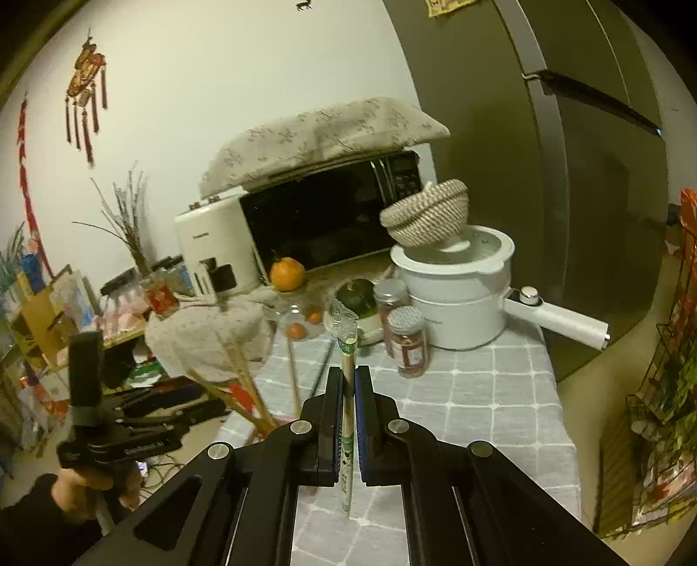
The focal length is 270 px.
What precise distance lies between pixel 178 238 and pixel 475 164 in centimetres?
86.9

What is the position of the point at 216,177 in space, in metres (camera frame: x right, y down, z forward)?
(-0.293, -0.282, 0.487)

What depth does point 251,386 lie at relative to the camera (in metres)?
0.32

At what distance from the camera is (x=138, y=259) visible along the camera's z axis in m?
0.79

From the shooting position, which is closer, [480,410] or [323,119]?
[480,410]

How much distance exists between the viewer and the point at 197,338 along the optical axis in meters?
0.71

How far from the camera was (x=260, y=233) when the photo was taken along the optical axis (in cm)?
60.6

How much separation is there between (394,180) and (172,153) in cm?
81.2

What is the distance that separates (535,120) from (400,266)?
409 millimetres

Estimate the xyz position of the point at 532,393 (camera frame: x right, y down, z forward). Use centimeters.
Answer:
(28.9, 13.9, 33.9)

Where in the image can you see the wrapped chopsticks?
(347,418)

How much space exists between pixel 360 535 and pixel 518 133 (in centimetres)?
74.2

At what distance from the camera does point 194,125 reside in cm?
67.6

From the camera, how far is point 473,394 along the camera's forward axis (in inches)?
15.06

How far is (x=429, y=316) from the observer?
1.483 feet

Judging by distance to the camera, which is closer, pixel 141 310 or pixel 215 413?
pixel 215 413

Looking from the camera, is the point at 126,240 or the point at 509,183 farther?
the point at 126,240

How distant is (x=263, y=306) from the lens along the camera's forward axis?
2.335ft
